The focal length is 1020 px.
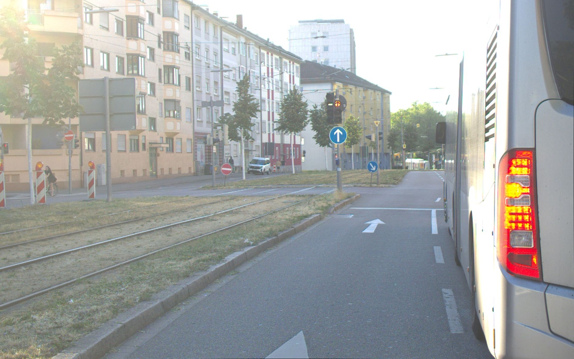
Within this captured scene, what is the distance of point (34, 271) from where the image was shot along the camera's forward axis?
1378 centimetres

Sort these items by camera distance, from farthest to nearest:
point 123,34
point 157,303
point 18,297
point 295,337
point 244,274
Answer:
point 123,34 > point 244,274 > point 18,297 > point 157,303 > point 295,337

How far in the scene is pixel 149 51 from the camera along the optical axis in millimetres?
75398

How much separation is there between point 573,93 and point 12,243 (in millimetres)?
15196

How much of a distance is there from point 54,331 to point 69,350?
101cm

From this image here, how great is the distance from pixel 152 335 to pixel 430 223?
16.2 m

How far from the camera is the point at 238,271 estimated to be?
44.3 ft

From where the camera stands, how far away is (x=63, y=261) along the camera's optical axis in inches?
598

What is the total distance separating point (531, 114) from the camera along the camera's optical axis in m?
5.24

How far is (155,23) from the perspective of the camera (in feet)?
261

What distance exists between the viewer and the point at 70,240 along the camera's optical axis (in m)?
19.4

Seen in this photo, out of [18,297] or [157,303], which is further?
[18,297]

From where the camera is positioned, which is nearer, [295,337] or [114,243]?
[295,337]

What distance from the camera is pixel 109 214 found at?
2859 cm

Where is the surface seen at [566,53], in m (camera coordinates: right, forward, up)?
(1.42, 5.16, 0.61)

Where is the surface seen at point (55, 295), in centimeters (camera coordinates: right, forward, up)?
(-251, 1121, -130)

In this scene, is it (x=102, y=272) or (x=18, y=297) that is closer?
(x=18, y=297)

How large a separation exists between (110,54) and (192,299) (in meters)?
60.0

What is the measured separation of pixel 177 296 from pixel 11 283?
3.07 m

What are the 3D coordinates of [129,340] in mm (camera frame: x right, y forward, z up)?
(-1268, 8337, -1333)

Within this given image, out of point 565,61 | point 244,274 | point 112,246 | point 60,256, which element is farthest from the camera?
point 112,246

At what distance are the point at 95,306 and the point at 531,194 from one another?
229 inches

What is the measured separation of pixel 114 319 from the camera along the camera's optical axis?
899 cm
